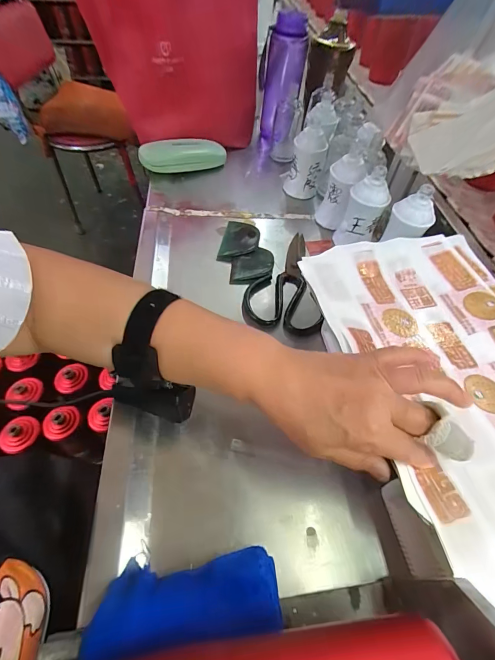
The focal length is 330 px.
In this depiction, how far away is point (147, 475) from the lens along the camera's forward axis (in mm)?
292

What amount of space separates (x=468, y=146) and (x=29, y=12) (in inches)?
53.50

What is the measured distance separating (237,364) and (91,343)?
115mm

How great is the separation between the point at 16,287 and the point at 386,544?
1.197 feet

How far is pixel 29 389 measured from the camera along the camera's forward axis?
0.769 metres

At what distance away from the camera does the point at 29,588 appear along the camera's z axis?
0.223 meters

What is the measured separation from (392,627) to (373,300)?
0.292 meters

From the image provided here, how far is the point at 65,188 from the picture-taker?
152.4 centimetres

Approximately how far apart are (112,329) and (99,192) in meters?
1.611

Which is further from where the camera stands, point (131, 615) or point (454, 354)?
point (454, 354)

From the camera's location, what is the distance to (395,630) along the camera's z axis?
0.522ft

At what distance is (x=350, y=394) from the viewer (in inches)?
9.09

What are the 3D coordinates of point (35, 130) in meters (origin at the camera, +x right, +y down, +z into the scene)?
(-0.714, -0.672, 1.113)

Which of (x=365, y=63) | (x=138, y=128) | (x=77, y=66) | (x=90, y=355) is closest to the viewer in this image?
(x=90, y=355)

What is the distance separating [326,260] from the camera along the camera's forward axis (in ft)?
1.292

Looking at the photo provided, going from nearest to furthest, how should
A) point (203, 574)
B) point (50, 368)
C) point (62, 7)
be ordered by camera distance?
point (203, 574) → point (50, 368) → point (62, 7)

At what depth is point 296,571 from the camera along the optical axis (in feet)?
0.849

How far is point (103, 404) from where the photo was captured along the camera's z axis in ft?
2.428

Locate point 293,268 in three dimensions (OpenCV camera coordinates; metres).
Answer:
(0.065, -0.087, 0.467)

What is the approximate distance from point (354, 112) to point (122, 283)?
1.856ft

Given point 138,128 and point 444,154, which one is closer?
point 444,154

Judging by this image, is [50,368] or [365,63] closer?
[50,368]

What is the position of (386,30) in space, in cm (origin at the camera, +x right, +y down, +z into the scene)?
(36.0, -77.8, 85.9)
